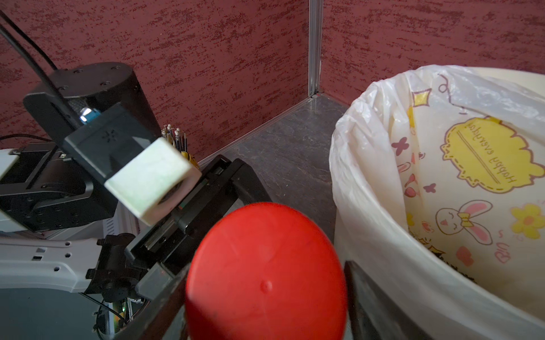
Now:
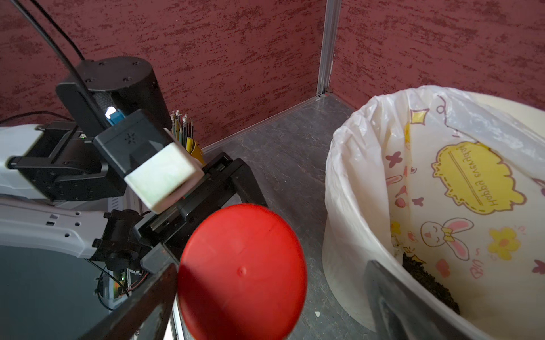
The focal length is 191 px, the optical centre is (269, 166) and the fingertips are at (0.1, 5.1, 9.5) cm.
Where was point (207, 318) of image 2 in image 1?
out of view
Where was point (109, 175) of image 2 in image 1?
[95, 194]
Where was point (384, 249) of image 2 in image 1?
[415, 239]
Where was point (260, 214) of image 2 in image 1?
[275, 211]
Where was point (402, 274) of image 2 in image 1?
[439, 266]
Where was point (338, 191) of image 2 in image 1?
[349, 184]
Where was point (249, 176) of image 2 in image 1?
[251, 176]
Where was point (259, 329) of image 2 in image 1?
out of view
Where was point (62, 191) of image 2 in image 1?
[42, 219]
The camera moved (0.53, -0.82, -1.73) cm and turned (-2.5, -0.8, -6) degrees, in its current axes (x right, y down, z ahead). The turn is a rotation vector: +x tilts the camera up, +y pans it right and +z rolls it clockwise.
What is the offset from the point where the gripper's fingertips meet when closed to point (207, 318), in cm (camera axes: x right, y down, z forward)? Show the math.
In image 1: out of view, so can't triangulate
Depth by eye: about 8.5 cm
Right of the camera: about -2.8 cm
Down from the camera: about 6.3 cm
From the fingertips = (right, down, depth) - fingertips = (-2.8, 6.3, 8.5) - (0.1, 5.1, 9.5) = (-2.9, 1.2, -1.0) cm
If I closed now, would that point be between the fingertips? maybe
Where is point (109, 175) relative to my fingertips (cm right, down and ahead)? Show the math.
In image 1: (95, 194)
Lens distortion: small
Without the rotation = (95, 194) rotated by (2.5, 0.8, 6) degrees = (99, 167)
Shift in x = 99 - 109 = -10 px
Pixels from centre = 99 - 269 = -170 px
Depth = (focal length * move right - pixels from centre * move ahead) / shift = (191 * 0.53 - (-170) * (-1.73)) / (-10) = (101.23 - 294.1) / (-10) = -192.87 / (-10) = 19.3 cm
Right of the camera = (x - centre x) * depth / focal length = (109 - 269) * 19.3 / 191 = -16.2 cm
Down from the camera = (y - centre y) * depth / focal length = (175 - 166) * 19.3 / 191 = 0.9 cm
From the fingertips = (right, down, depth) - fingertips = (-16.2, 0.9, 19.3) - (0.1, 5.1, 9.5) = (-16.3, -4.2, 9.8) cm
If I closed now, would that point be between the fingertips? no
